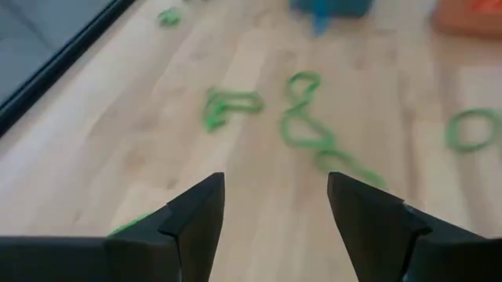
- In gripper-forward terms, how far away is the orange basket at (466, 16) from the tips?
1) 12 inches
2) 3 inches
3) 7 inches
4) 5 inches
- 1
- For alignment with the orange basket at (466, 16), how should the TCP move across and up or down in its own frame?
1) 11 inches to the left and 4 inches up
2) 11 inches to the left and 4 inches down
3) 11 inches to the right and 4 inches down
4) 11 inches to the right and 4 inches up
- 4
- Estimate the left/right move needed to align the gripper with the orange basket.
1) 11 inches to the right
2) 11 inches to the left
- 1
